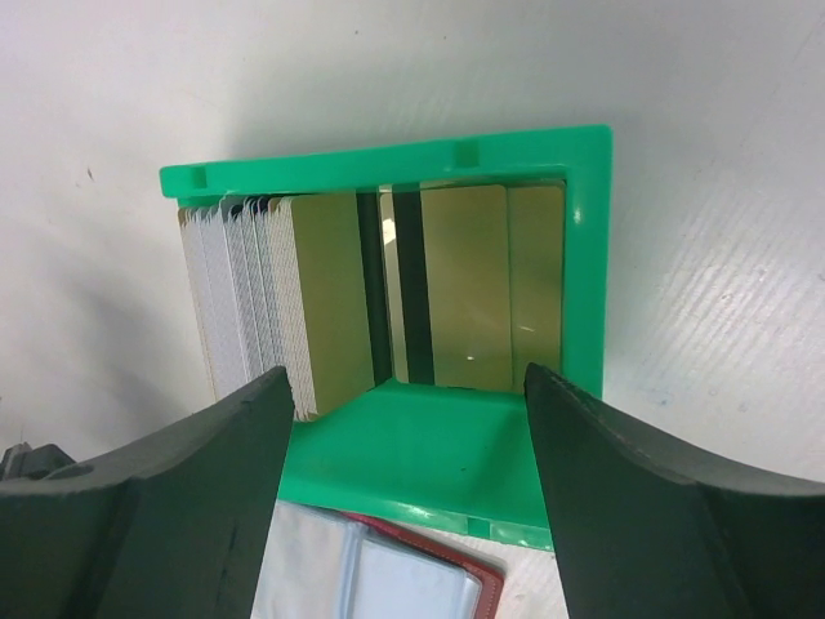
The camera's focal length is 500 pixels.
fingertips → the green plastic bin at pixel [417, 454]: 52 millimetres
